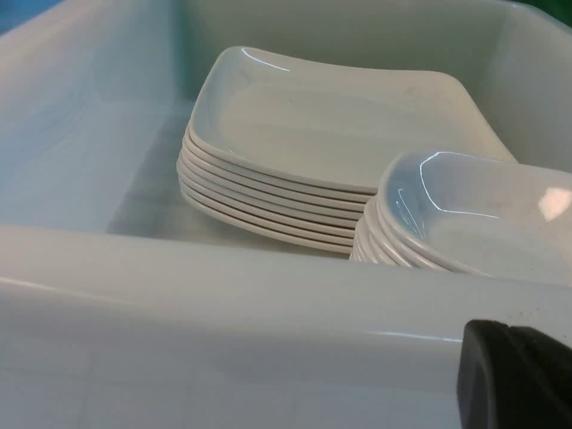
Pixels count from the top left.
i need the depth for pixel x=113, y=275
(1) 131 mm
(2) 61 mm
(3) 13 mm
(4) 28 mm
(1)
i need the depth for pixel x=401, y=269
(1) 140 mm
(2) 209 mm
(1)
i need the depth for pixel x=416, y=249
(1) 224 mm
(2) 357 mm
(1)
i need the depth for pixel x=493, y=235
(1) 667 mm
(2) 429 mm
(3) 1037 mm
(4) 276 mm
(4)
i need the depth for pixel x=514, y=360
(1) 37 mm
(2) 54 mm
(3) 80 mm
(3)
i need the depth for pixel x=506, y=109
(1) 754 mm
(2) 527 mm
(2)
